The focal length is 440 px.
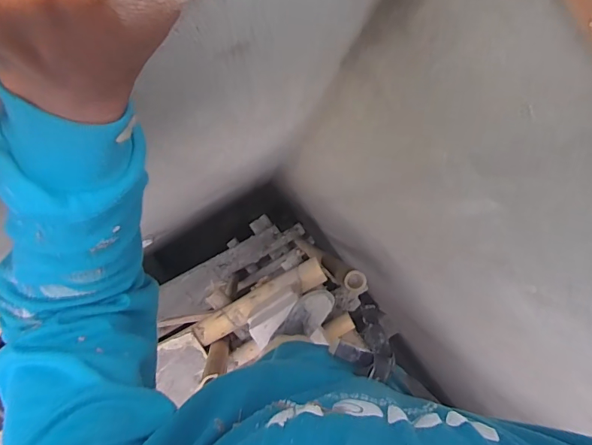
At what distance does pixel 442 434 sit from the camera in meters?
0.271

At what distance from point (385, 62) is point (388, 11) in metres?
0.088

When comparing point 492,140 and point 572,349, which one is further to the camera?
point 572,349

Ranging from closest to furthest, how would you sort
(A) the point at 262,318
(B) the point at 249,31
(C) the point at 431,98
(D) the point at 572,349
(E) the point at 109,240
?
(E) the point at 109,240
(B) the point at 249,31
(C) the point at 431,98
(D) the point at 572,349
(A) the point at 262,318

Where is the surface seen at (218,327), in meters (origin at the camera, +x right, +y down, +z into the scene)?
(-0.278, 0.375, 1.557)

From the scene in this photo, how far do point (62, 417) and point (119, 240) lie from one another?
0.109m

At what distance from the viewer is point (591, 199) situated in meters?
0.412

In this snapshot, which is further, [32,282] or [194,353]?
[194,353]

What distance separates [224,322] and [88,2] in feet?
4.968

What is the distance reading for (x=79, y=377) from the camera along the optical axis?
270 millimetres

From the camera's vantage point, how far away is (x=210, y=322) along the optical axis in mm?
1555

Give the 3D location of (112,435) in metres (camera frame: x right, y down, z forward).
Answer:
(-0.106, 0.123, 0.252)

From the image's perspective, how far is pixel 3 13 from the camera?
12.3 cm

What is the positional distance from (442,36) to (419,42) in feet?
0.133

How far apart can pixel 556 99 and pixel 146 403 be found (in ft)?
1.285

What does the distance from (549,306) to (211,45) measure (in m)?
0.600

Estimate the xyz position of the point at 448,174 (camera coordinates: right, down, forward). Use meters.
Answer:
(0.229, -0.072, 0.651)

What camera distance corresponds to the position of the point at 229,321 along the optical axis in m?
1.555

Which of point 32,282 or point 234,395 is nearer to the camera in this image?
point 32,282

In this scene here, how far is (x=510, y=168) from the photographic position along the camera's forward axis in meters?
0.499

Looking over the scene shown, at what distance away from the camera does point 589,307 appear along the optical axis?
0.555 meters

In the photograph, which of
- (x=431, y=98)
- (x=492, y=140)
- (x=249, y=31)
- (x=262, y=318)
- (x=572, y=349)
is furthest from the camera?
(x=262, y=318)

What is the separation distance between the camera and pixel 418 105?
23.62 inches
